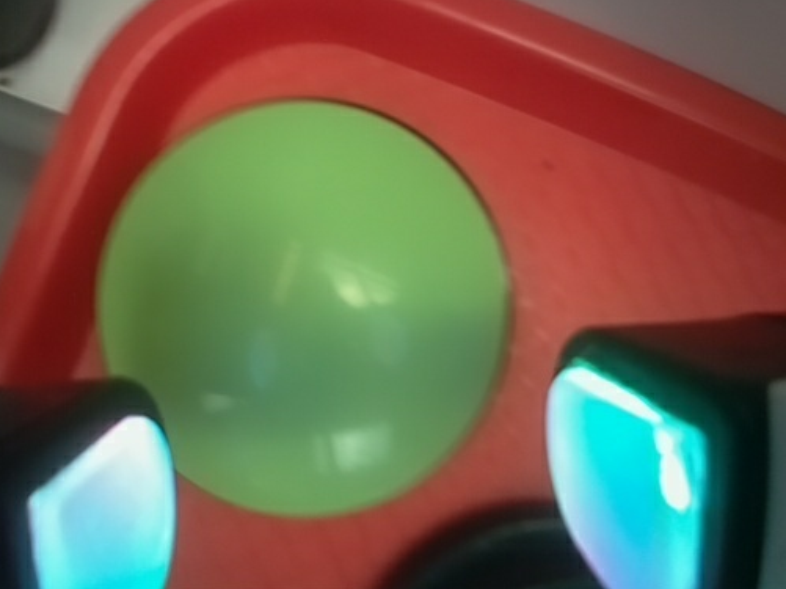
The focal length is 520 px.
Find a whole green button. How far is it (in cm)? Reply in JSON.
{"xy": [306, 303], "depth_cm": 8.5}
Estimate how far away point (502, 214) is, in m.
0.125
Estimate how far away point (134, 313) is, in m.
0.085
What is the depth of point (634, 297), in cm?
12.4
